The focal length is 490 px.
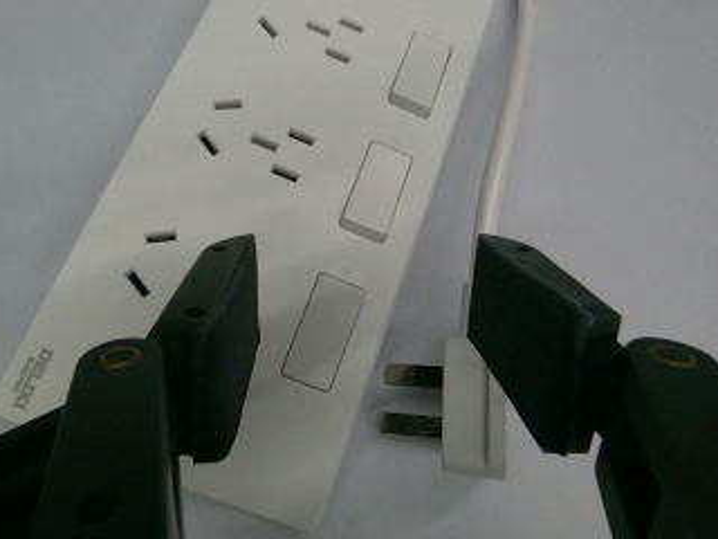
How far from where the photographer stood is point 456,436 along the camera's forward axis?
0.126 m

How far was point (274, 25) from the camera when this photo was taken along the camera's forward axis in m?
0.151

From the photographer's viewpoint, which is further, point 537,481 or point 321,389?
point 537,481

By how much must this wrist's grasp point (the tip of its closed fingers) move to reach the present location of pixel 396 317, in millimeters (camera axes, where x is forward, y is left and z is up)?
(48, -9, -8)

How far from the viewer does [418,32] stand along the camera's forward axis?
16.1cm

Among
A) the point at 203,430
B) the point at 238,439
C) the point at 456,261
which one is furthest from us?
the point at 456,261

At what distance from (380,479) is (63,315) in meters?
0.102

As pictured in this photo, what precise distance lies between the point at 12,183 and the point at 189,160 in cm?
6.2

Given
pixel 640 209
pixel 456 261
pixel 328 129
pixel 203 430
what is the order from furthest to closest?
1. pixel 640 209
2. pixel 456 261
3. pixel 328 129
4. pixel 203 430

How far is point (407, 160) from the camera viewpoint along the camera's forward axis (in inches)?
5.84

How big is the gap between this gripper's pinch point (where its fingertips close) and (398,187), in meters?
0.045

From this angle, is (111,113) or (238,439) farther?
(111,113)

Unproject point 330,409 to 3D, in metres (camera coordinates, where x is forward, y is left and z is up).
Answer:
(0.127, 0.008, -0.037)

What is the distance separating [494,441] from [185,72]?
133mm

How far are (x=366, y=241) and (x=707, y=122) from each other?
0.551 feet

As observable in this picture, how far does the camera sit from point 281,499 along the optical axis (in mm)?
120

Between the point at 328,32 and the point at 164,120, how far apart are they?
5.9 cm

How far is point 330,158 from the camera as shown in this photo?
0.144m

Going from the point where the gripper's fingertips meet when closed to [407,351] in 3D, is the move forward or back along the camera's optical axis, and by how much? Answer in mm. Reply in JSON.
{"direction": "forward", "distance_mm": 46}

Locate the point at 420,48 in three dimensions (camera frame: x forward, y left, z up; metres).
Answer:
(0.159, -0.020, 0.072)

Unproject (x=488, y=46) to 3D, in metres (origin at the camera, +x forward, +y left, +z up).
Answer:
(0.195, -0.051, 0.088)

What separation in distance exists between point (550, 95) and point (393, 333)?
116mm

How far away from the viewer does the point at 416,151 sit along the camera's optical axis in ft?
0.494

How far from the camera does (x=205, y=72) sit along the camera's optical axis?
142 mm

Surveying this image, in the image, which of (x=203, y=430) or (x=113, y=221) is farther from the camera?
(x=113, y=221)

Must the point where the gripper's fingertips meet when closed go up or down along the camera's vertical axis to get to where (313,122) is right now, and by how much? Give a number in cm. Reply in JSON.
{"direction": "up", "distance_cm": 5.2}

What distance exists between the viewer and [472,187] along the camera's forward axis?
17.9cm
